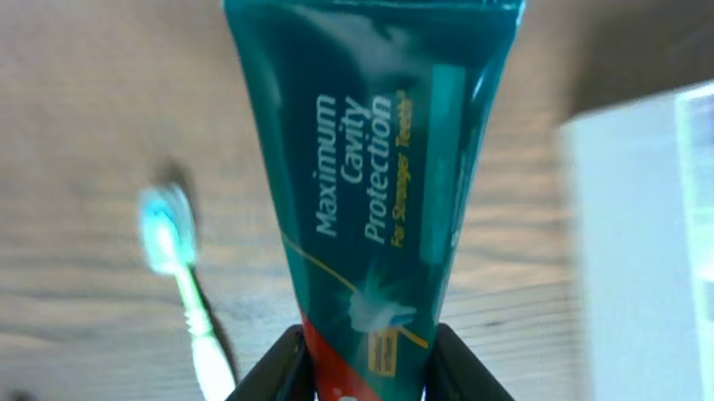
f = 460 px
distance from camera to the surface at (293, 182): 2.4 inches
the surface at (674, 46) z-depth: 9.3 inches
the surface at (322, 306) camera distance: 2.7 inches
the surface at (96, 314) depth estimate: 8.8 inches
